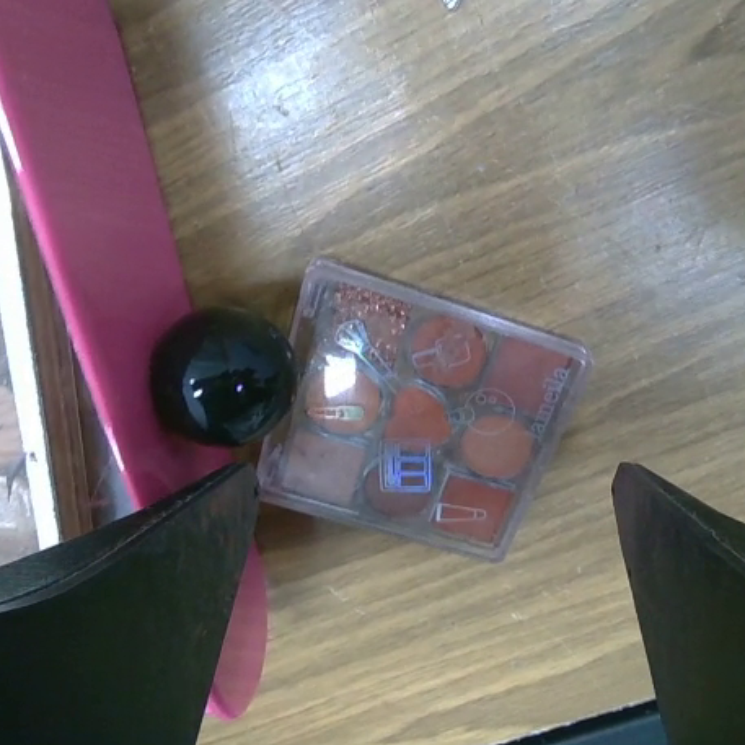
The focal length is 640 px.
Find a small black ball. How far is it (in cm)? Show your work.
Location: (222, 362)
Edges: (150, 377), (295, 377)
Size in pixels = 295 − 150 = 145 px
Real size ≈ 2.8 cm
Distance from the camera = focal length × real size / size in pixels = 640 × 2.8 / 145 = 12.4 cm
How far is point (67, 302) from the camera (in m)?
0.104
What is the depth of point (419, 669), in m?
0.208
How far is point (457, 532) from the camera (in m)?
0.179
